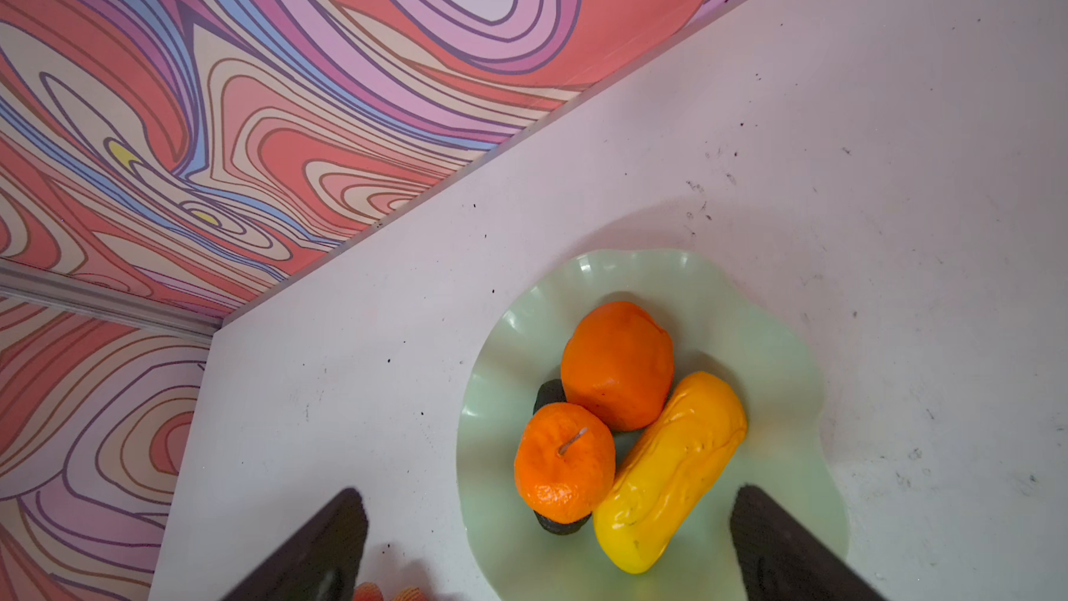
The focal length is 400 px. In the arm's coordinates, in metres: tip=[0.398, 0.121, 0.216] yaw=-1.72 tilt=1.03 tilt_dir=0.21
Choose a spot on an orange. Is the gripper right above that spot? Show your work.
Orange: pixel (618, 362)
Where the gripper would land: (690, 499)
Error right in the picture ≈ -0.021 m
Error up in the picture ≈ 0.068 m
Picture right, in the arm's axes = (cos(yaw), sin(yaw)) = (cos(-1.72), sin(-1.72)) = (-0.149, -0.989)
Picture up, in the arm's axes = (-sin(yaw), cos(yaw)) = (0.989, -0.149)
Move = error right × picture right + error up × picture up = -0.021 × (-0.149, -0.989) + 0.068 × (0.989, -0.149) = (0.070, 0.011) m
New position = tip + move = (0.398, 0.121) + (0.070, 0.011) = (0.468, 0.132) m
Distance to move = √(0.070² + 0.011²) = 0.071 m
Lined up (within 0.02 m)? 0.071 ≥ 0.02, so no
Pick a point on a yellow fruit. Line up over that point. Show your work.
Yellow fruit: pixel (677, 459)
Where the gripper would land: (690, 499)
Error right in the picture ≈ -0.002 m
Error up in the picture ≈ 0.019 m
Picture right, in the arm's axes = (cos(yaw), sin(yaw)) = (cos(-1.72), sin(-1.72)) = (-0.149, -0.989)
Picture up, in the arm's axes = (-sin(yaw), cos(yaw)) = (0.989, -0.149)
Move = error right × picture right + error up × picture up = -0.002 × (-0.149, -0.989) + 0.019 × (0.989, -0.149) = (0.019, -0.001) m
New position = tip + move = (0.398, 0.121) + (0.019, -0.001) = (0.417, 0.120) m
Distance to move = √(0.019² + (-0.001)²) = 0.019 m
Already lined up (within 0.02 m)? 0.019 < 0.02, so yes
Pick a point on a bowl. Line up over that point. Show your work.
Bowl: pixel (563, 587)
Where the gripper would land: (690, 499)
Error right in the picture ≈ -0.080 m
Error up in the picture ≈ -0.043 m
Picture right, in the arm's axes = (cos(yaw), sin(yaw)) = (cos(-1.72), sin(-1.72)) = (-0.149, -0.989)
Picture up, in the arm's axes = (-sin(yaw), cos(yaw)) = (0.989, -0.149)
Move = error right × picture right + error up × picture up = -0.080 × (-0.149, -0.989) + (-0.043) × (0.989, -0.149) = (-0.031, 0.086) m
New position = tip + move = (0.398, 0.121) + (-0.031, 0.086) = (0.367, 0.207) m
Distance to move = √((-0.031)² + 0.086²) = 0.091 m
Already lined up (within 0.02 m)? 0.091 ≥ 0.02, so no
